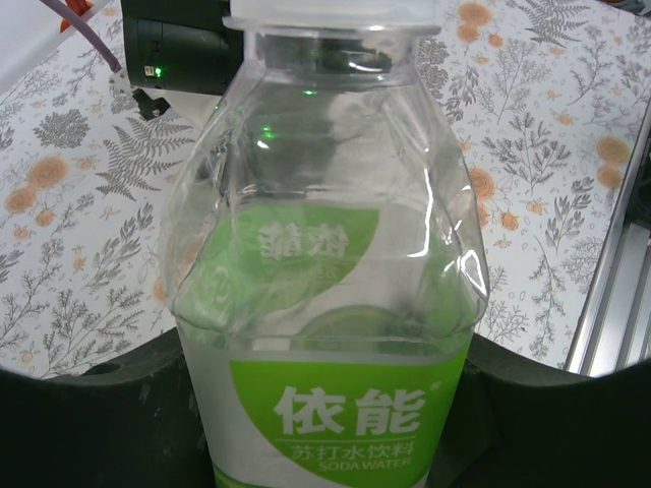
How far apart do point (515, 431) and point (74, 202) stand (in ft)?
1.590

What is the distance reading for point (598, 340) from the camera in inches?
15.32

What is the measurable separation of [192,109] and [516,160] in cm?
37.3

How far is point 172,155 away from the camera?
0.457 metres

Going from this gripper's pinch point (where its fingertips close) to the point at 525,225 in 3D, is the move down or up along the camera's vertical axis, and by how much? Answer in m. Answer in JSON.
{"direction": "up", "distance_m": 0.040}

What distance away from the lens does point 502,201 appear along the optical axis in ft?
1.460

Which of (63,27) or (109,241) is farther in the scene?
(63,27)

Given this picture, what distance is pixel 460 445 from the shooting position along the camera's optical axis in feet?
0.253

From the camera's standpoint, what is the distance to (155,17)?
200mm

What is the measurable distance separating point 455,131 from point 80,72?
47.5 centimetres

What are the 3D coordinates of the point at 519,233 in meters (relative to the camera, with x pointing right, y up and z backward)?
(0.215, 0.012, -0.430)

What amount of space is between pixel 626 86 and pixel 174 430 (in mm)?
658

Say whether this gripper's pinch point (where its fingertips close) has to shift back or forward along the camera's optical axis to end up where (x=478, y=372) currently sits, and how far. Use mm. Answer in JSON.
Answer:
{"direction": "back", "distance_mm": 79}

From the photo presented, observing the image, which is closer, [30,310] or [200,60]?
[200,60]

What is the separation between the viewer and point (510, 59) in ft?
1.731

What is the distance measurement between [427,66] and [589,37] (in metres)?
0.241

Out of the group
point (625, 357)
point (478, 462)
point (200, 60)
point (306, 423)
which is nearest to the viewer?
point (306, 423)

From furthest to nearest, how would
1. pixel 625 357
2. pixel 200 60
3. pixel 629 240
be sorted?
1. pixel 629 240
2. pixel 625 357
3. pixel 200 60

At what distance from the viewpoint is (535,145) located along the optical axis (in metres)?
0.475

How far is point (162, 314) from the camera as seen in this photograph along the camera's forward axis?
15.24 inches

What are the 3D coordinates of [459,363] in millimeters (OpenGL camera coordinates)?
(27, -23, -77)

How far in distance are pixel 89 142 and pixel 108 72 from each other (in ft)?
0.356

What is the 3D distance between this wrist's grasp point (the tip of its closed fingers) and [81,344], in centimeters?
33.0

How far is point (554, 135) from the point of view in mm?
482

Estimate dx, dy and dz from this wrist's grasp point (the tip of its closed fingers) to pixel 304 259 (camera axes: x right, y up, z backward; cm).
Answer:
(-0.4, 1.7, 9.0)

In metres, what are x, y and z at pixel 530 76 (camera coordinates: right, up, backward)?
(0.274, 0.220, -0.517)

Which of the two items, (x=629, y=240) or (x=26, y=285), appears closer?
(x=26, y=285)
